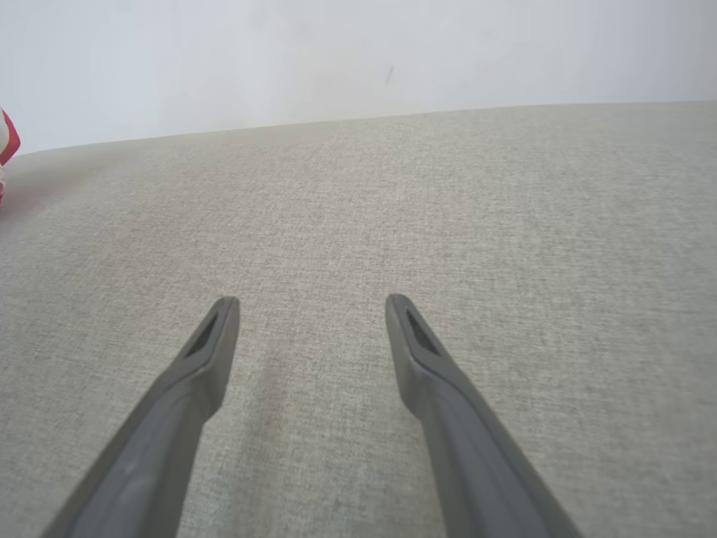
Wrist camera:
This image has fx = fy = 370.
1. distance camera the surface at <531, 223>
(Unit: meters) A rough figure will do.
around 0.18 m
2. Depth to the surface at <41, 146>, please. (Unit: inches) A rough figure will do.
around 27 in
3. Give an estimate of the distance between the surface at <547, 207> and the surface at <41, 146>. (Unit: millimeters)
around 897 mm
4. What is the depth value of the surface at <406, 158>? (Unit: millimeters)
around 249 mm
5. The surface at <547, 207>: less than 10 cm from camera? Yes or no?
no
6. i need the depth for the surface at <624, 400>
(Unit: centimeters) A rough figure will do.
around 11 cm
